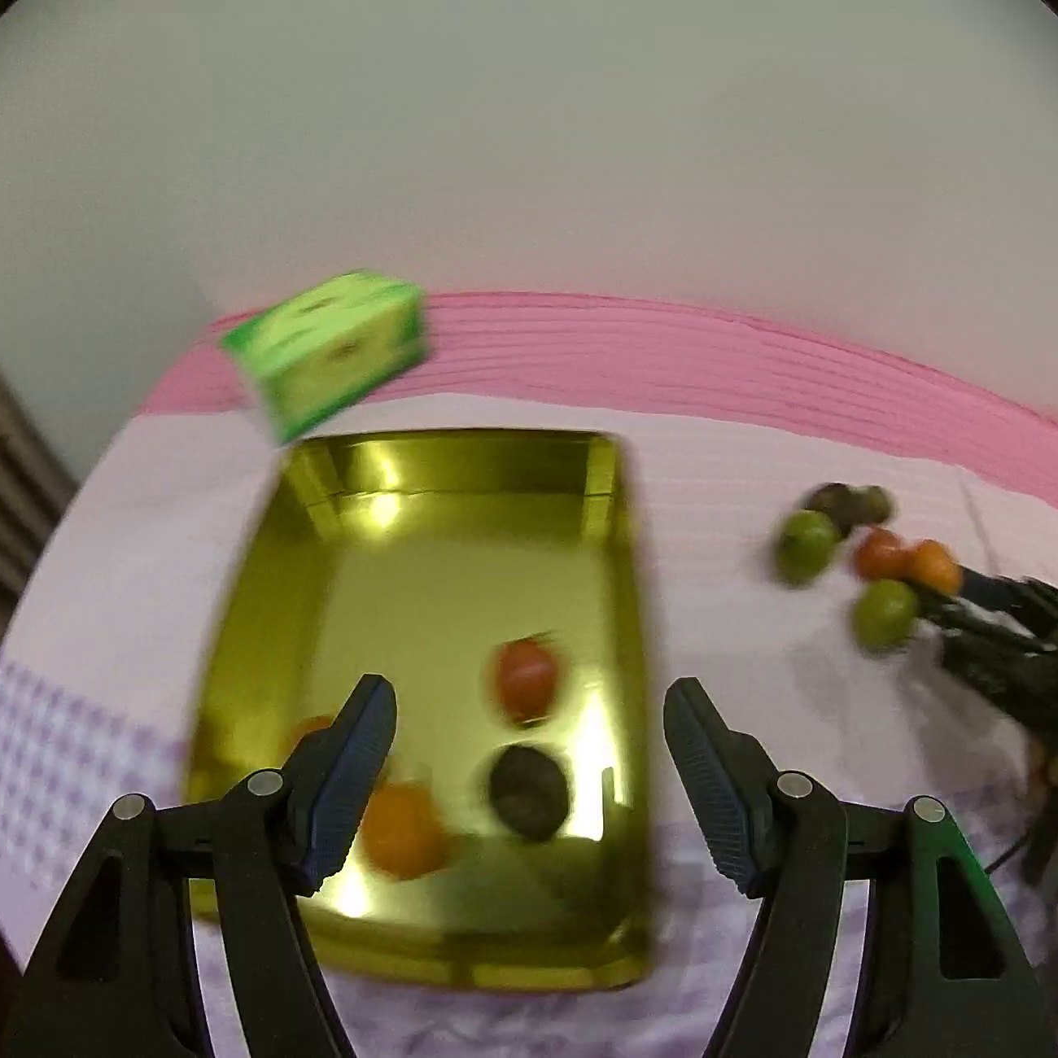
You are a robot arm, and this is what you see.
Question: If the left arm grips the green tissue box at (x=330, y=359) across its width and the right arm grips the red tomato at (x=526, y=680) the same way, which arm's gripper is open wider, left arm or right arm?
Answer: left arm

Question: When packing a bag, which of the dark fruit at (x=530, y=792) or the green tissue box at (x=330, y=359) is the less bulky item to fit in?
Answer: the dark fruit

